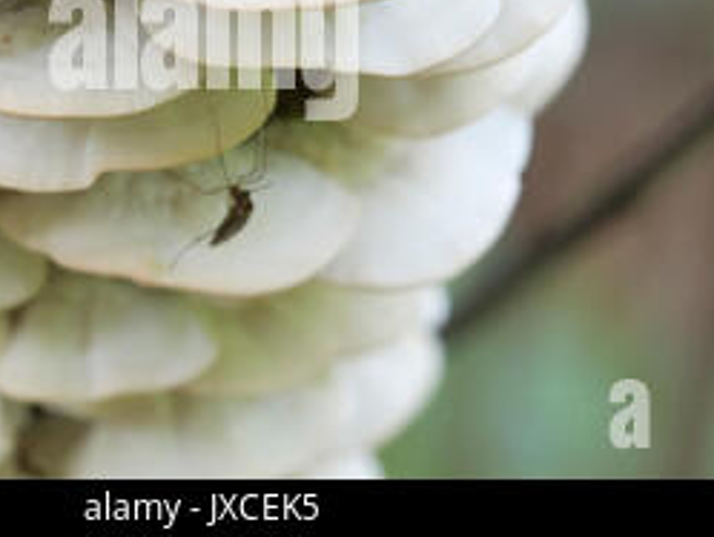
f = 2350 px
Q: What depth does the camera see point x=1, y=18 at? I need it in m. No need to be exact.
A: ~0.32 metres
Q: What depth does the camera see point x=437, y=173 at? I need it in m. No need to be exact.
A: ~0.37 metres
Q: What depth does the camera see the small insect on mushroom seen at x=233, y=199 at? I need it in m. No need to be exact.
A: ~0.33 metres
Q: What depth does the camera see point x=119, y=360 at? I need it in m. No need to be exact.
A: ~0.35 metres
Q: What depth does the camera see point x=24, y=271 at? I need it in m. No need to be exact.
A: ~0.35 metres
